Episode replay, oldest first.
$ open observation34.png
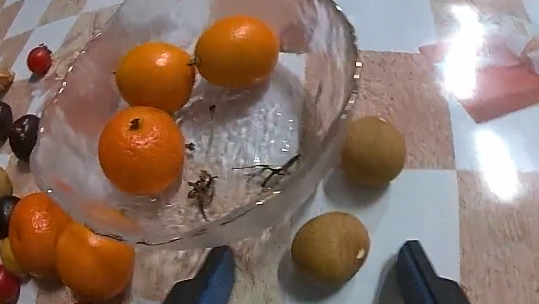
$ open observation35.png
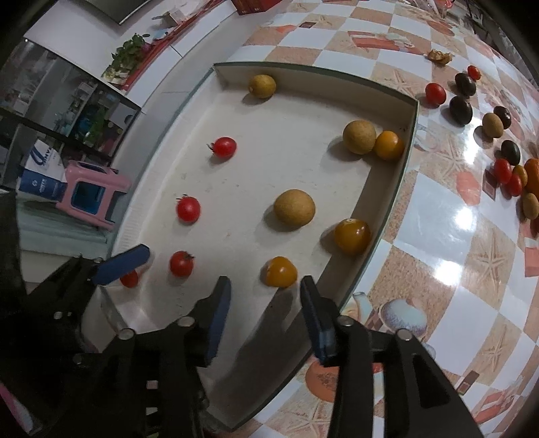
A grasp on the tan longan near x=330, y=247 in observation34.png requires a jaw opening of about 27 millimeters.
